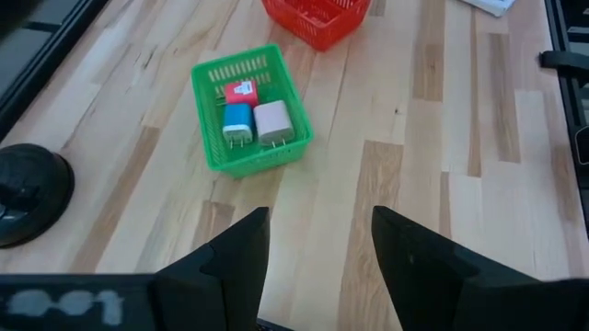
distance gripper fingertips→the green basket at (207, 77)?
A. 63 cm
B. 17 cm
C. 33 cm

C.

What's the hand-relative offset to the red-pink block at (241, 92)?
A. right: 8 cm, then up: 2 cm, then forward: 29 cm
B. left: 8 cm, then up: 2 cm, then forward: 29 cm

B.

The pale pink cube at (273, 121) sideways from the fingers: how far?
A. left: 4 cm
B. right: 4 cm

A.

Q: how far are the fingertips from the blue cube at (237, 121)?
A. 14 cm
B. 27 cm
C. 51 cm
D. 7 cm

B.

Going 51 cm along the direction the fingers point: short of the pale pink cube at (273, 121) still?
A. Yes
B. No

B.

